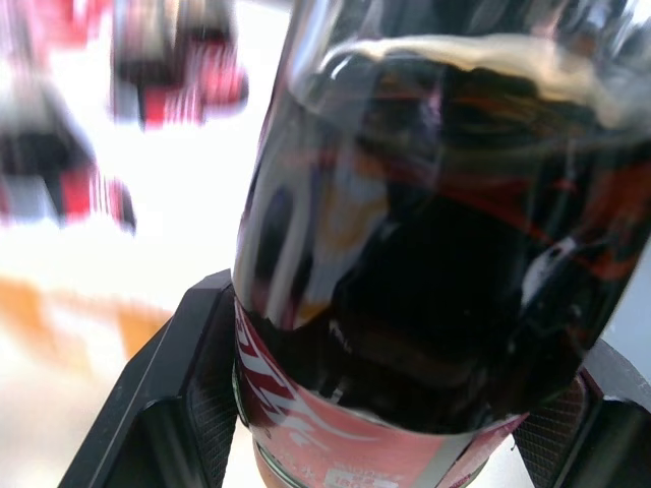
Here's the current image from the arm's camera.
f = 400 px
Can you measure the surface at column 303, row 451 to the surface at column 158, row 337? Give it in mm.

31 mm

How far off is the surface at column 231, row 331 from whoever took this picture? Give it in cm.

7.4 cm

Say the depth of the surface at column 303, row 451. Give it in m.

0.063 m

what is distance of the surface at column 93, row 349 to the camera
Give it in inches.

7.9 in

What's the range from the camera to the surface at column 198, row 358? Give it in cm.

6.4 cm

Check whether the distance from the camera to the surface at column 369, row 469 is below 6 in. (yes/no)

yes

